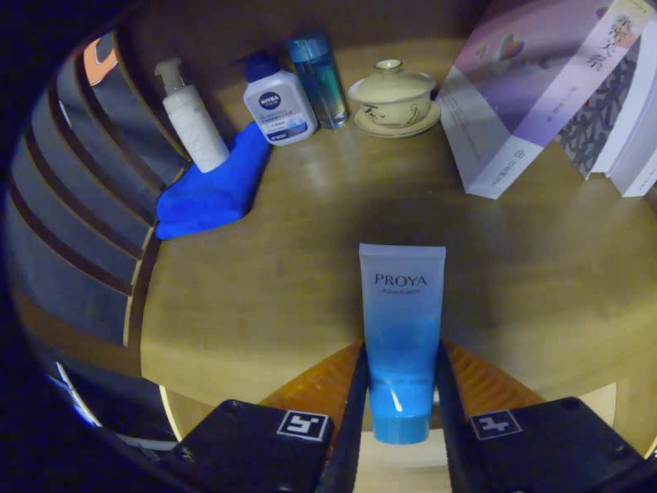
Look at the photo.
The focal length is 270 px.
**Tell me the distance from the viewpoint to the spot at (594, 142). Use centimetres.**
I'd say 11.3cm.

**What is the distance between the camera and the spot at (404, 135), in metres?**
Estimated at 0.205m.

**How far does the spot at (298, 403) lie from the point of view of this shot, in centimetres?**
Estimated at 8.0cm.

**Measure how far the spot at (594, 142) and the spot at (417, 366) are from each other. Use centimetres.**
Looks like 22.4cm.

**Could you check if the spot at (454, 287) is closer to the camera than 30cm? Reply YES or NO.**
YES.

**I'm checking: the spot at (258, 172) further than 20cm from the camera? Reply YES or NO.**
YES.

